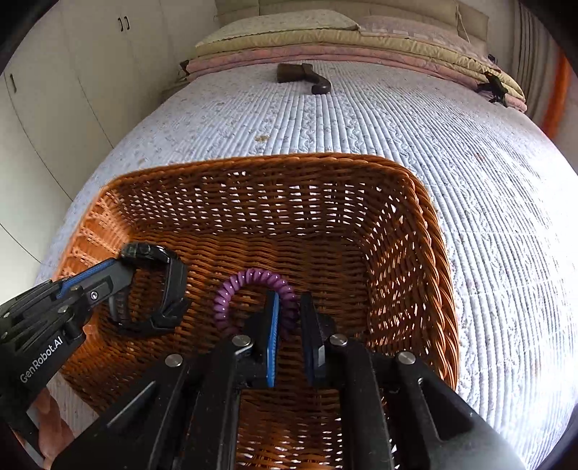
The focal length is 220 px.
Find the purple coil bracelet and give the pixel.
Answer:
(249, 285)

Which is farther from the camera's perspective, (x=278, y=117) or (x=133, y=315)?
(x=278, y=117)

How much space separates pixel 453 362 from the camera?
6.3cm

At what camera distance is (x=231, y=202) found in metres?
0.166

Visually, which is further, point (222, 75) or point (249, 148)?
point (222, 75)

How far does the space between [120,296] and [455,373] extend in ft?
0.675

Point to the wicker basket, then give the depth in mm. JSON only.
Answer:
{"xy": [422, 231], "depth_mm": 100}

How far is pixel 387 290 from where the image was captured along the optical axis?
12.2 cm

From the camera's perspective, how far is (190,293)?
6.07 inches

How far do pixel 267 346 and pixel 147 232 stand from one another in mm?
191

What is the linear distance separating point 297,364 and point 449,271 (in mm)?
100

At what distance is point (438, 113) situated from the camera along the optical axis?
328 mm

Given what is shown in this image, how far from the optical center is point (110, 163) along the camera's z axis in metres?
0.346

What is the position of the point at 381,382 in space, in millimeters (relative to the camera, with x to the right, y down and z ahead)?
(32, 49, 61)

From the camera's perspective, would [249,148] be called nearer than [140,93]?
Yes

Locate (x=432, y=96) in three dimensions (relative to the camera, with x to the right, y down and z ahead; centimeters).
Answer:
(37.5, -37.6, 39.6)

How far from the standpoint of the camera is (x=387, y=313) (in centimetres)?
11.5

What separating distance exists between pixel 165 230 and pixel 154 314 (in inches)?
4.18

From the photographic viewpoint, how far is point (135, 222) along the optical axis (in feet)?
0.642
